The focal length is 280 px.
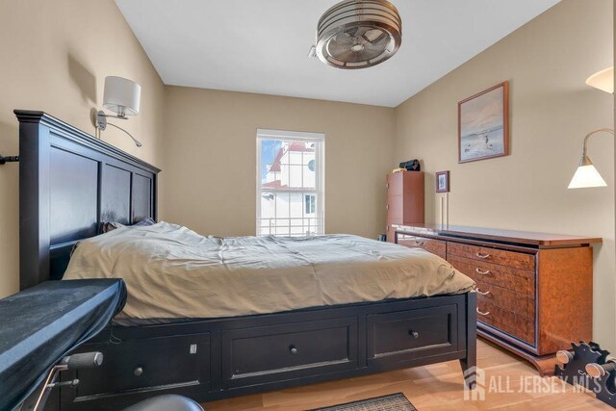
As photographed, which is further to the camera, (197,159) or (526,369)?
(197,159)

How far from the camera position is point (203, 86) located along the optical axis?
3.73m

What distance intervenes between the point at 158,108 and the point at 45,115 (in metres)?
2.45

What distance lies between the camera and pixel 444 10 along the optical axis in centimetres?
231

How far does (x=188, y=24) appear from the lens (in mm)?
2500

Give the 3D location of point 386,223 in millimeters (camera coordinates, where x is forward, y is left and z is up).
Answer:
(4445, -1244, -290)

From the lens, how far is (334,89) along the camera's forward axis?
12.6 feet

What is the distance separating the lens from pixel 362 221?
440cm

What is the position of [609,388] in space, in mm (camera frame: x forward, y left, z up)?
(1598, -1720, -1043)

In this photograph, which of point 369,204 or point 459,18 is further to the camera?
point 369,204

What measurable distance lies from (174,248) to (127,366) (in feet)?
1.89

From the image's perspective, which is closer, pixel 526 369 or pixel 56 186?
pixel 56 186

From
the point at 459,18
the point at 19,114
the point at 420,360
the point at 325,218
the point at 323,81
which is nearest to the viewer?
the point at 19,114

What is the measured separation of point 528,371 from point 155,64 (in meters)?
4.42

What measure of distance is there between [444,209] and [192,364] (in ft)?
10.6

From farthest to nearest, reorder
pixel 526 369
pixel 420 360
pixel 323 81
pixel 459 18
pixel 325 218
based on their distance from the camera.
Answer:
pixel 325 218
pixel 323 81
pixel 459 18
pixel 526 369
pixel 420 360

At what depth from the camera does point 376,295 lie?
5.10ft

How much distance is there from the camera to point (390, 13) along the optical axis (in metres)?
1.41

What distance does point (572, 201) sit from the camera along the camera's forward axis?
6.99 ft

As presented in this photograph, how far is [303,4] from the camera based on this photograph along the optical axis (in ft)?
7.38

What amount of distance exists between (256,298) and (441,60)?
321cm

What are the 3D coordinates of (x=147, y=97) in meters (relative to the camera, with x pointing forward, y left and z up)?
(3.04, 1.74, 1.17)

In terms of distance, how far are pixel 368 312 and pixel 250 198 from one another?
109 inches
